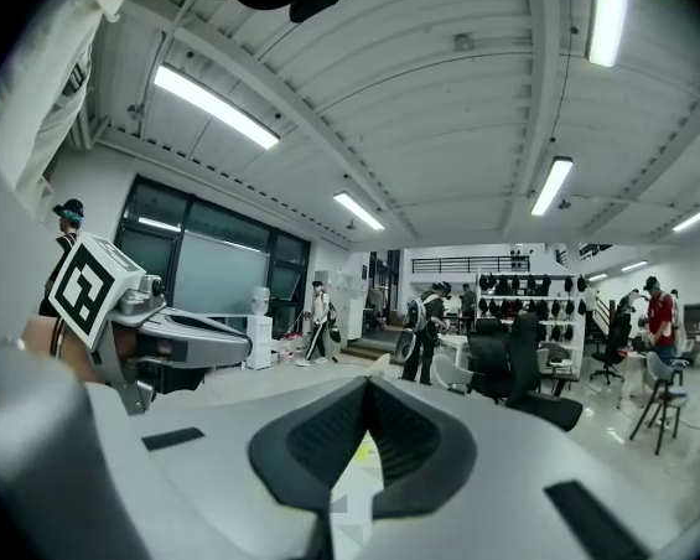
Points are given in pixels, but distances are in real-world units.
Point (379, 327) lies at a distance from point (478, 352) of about 13.0 ft.
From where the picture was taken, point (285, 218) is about 11.2 ft away.
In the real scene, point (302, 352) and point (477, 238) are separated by 13.9 ft, point to point.
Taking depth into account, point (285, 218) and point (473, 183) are 10.4 ft apart.
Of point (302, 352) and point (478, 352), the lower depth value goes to point (478, 352).
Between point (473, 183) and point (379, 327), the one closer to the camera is point (473, 183).
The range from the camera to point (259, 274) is 11.2 ft.
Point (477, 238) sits 10.9 ft from the camera.
